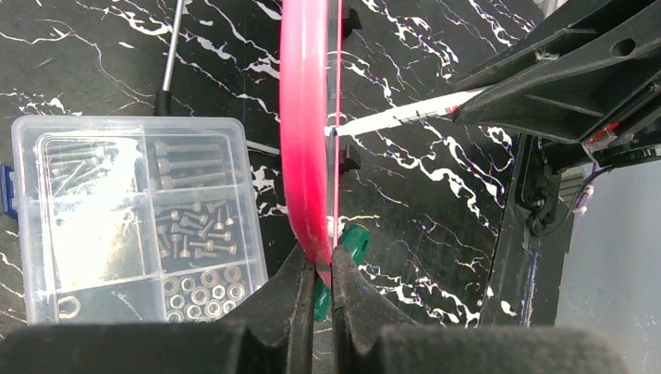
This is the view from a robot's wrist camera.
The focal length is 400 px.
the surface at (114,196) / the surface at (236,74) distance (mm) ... 154
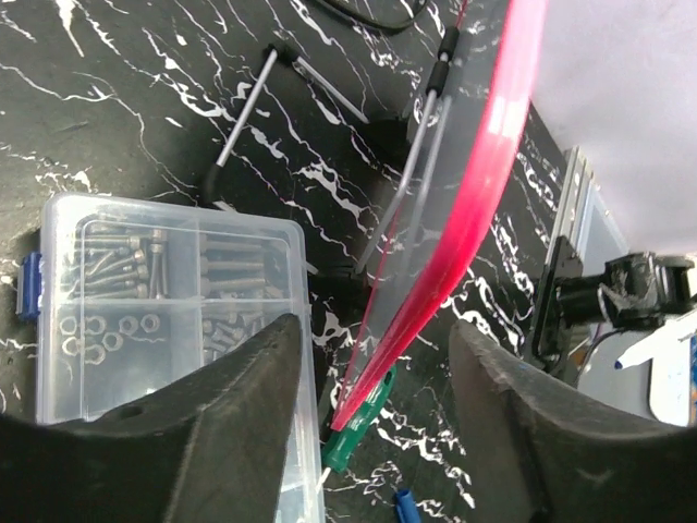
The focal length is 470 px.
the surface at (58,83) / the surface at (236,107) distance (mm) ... 107
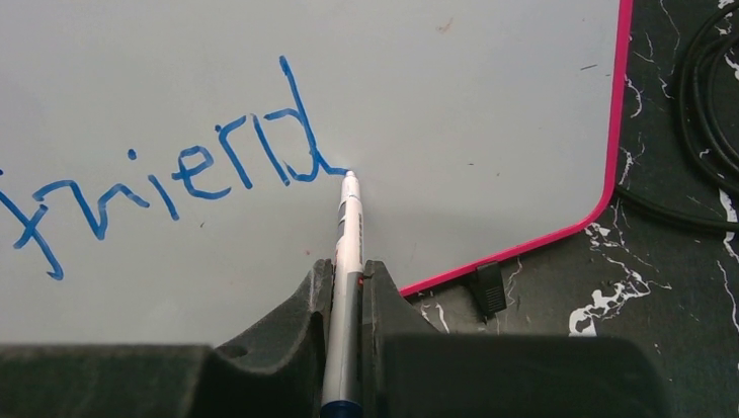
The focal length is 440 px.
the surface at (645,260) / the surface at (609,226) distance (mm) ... 29
